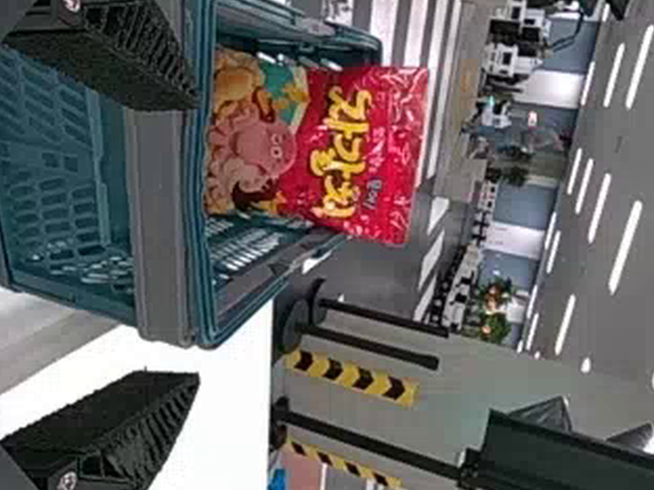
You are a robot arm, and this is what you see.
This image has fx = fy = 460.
(1) Tell me if the crate at (160, 220) is nearer to the camera than 0.4 m. Yes or no?
Solution: yes
(2) Tell me if the red bag at (313, 149) is nearer to the camera than 0.3 m. Yes or no?
Solution: no
(3) Tell me if the surface at (131, 336) is nearer to the camera than 0.16 m. Yes or no?
Solution: no
(4) Tell me if the surface at (349, 350) is nearer to the camera than 1 m. Yes or no?
Solution: no
